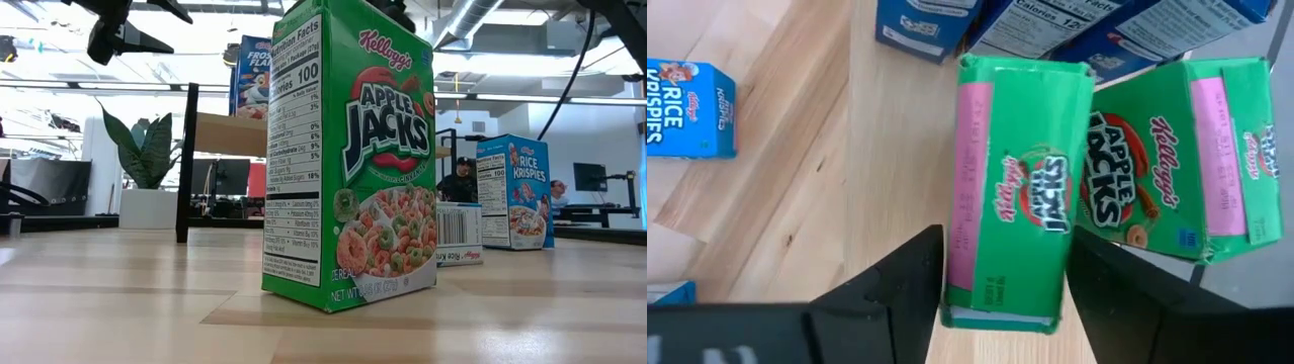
The distance from the gripper fingertips to the green cereal box at x=1009, y=192 is what? [millimeters] Format: JSON
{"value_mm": 27}

